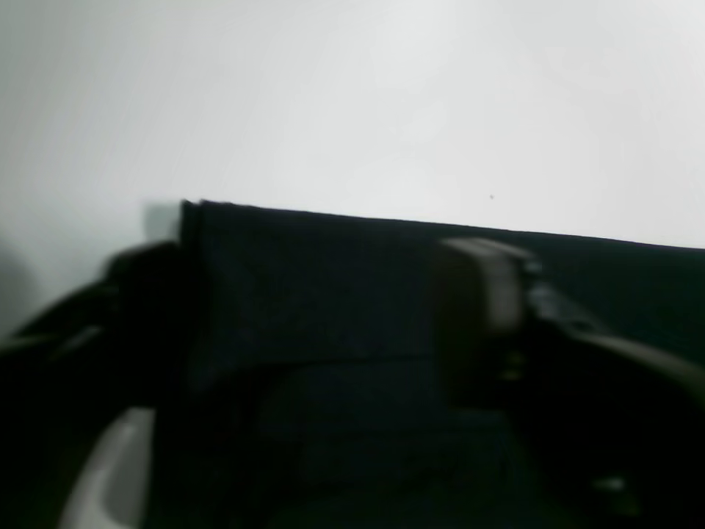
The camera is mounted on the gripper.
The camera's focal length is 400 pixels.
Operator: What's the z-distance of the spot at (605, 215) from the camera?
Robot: 0.282m
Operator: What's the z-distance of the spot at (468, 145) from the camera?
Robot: 0.275m
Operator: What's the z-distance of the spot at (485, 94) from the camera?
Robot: 0.288m
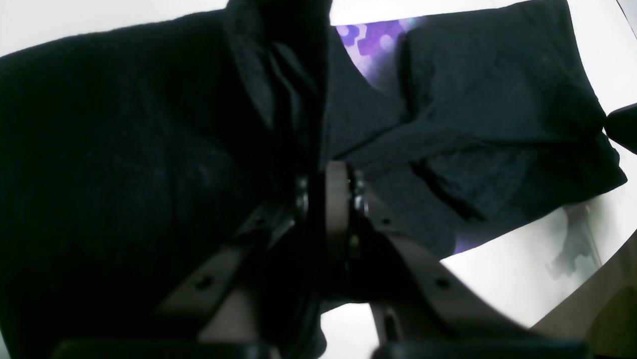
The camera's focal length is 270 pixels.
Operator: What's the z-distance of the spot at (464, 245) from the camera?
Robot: 0.186m
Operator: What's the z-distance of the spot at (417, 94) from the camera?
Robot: 0.192m
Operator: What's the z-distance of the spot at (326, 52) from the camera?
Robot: 0.133m
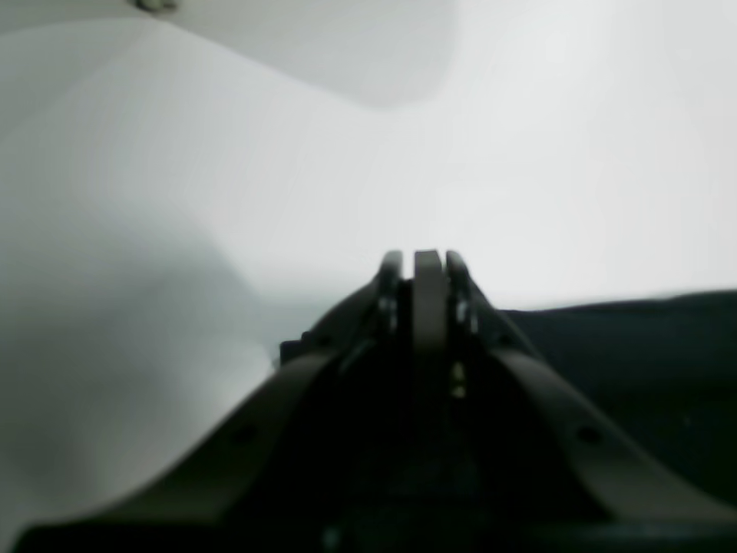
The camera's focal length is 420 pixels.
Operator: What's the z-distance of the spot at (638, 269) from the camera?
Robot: 0.221m
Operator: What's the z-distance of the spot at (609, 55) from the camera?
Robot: 0.268m
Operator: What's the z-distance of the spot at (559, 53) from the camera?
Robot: 0.270m
